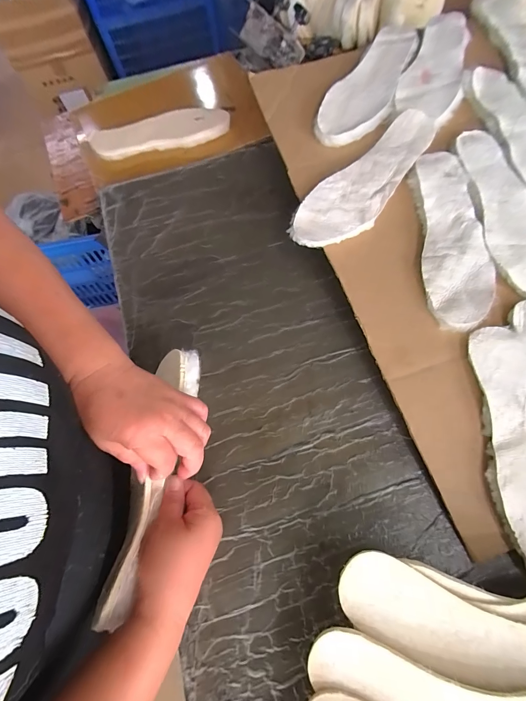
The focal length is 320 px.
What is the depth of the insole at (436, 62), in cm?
52.6
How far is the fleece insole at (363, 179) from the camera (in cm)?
46.6
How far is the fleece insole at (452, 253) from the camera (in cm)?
43.8
